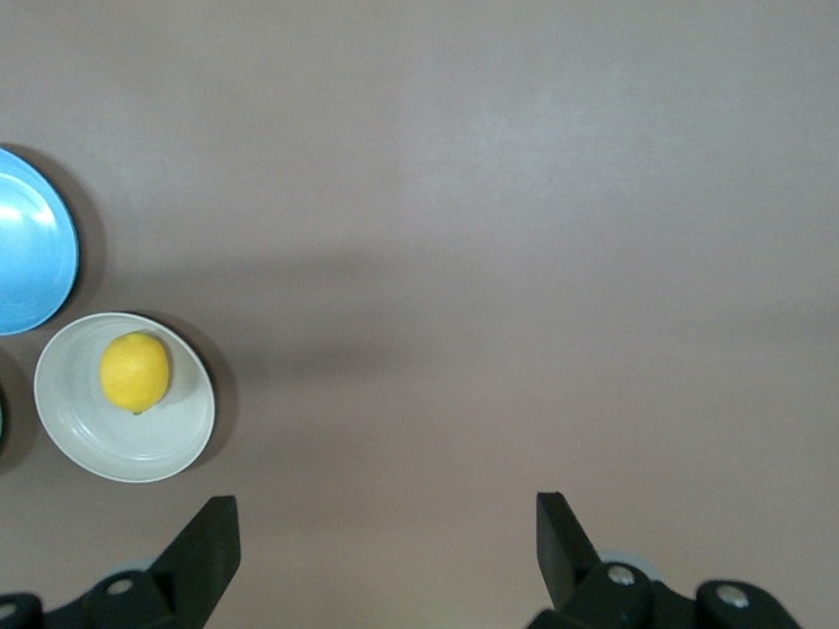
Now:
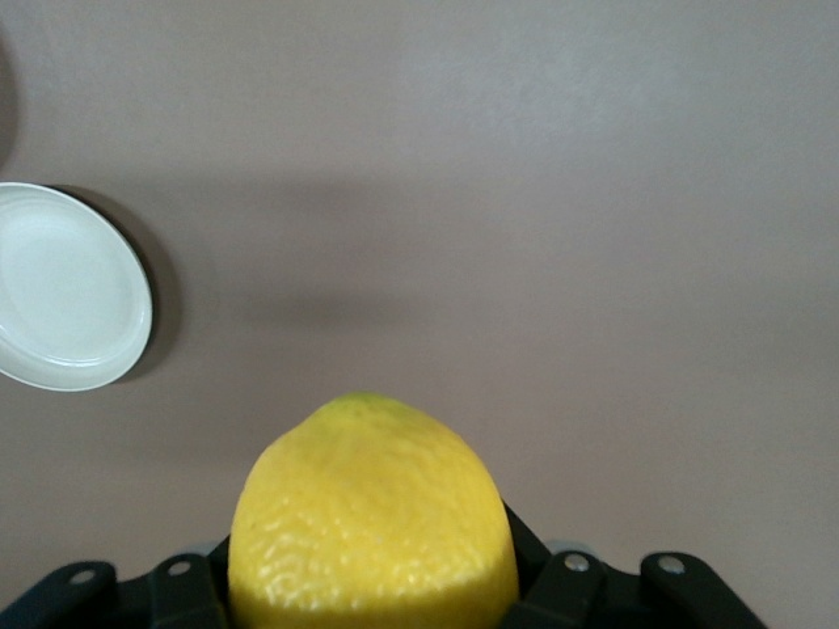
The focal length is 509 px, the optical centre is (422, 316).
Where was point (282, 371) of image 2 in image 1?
[326, 437]
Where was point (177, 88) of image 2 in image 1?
[218, 224]
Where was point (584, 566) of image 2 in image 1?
on the gripper
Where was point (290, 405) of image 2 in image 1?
[337, 466]
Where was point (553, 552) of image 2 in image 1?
on the gripper
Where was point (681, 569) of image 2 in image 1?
on the gripper
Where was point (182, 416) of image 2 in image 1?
[247, 489]
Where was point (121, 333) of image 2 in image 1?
[190, 425]
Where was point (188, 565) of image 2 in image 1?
on the gripper
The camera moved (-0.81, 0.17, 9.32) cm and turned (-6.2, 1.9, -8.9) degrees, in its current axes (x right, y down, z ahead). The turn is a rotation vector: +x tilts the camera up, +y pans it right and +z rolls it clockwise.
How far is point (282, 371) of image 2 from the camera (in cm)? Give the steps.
In image 1: (326, 437)
Lens distortion: small
With the camera's turn undone = (326, 437) rotated by (6.2, -1.9, 8.9) degrees = (297, 364)
Disparity in x = 297 − 282 = 15 px
Pixels from centre = 297 − 422 = -125 px
Depth = (focal length × move right − pixels from centre × move ahead) / disparity = (509 × (-0.81) − (-125) × 9.32) / 15 = (-412.29 − (-1165)) / 15 = 752.71 / 15 = 50.2 cm
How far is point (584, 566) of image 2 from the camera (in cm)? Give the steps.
In image 1: it moves with the camera, so can't triangulate
Estimated depth ≈ 10.7 cm
